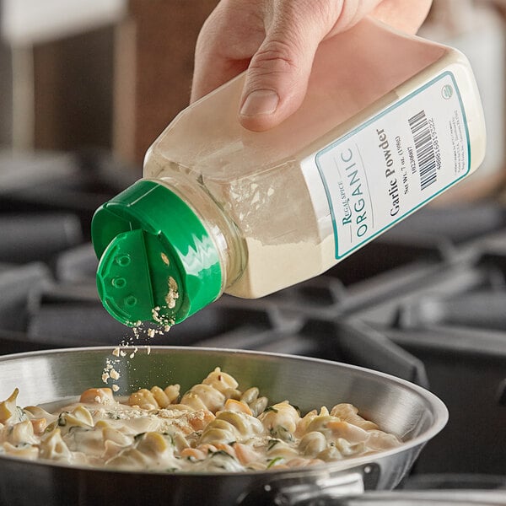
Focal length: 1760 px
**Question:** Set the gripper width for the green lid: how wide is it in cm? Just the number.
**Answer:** 4.6

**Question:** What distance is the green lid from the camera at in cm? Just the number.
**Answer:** 56.6

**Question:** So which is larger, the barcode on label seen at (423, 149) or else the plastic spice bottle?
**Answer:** plastic spice bottle

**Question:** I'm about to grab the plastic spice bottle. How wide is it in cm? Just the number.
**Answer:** 7.0

